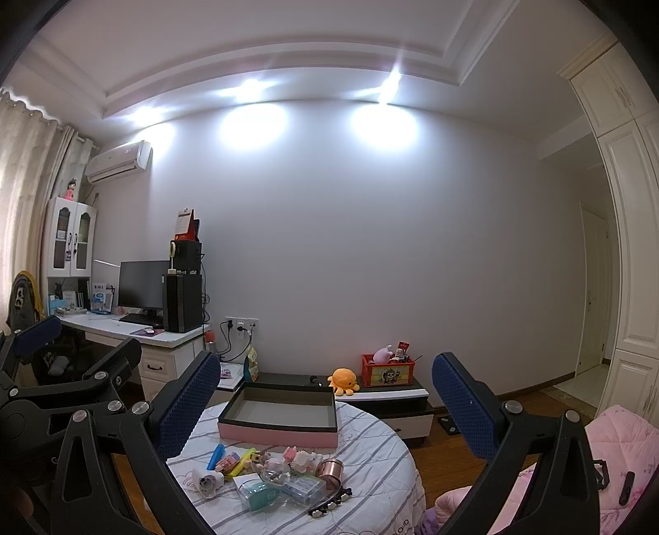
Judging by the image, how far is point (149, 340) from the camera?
1143 mm

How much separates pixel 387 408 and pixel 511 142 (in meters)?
2.63

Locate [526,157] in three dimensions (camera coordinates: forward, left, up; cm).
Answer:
(171.4, -203.8, 125.7)

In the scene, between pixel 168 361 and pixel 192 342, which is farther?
pixel 192 342

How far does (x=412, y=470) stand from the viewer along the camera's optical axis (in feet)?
1.26

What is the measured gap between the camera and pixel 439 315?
1712 millimetres

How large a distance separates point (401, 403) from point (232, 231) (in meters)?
1.58

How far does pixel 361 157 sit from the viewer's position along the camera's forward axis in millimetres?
1703

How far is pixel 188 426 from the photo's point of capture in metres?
0.07

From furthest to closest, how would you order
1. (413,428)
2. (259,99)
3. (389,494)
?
(259,99), (413,428), (389,494)

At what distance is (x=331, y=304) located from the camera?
169.7cm

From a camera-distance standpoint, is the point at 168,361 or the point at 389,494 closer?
the point at 389,494

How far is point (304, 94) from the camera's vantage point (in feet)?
5.38

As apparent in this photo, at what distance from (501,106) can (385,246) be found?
1701 millimetres

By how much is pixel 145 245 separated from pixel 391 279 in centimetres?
193.8

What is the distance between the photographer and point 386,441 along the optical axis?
49.3cm

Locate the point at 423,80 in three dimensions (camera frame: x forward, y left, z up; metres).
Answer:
(1.341, -0.743, 1.507)

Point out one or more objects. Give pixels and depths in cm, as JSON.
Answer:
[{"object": "red crate", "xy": [387, 370], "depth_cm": 149.0}, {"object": "teal dispenser", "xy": [259, 496], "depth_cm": 28.7}, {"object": "blue stick", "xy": [216, 456], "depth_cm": 38.6}, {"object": "low dark bench", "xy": [387, 391], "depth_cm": 141.5}, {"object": "white plug", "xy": [207, 482], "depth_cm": 29.7}, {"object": "copper-coloured cup", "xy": [329, 473], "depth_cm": 35.8}]
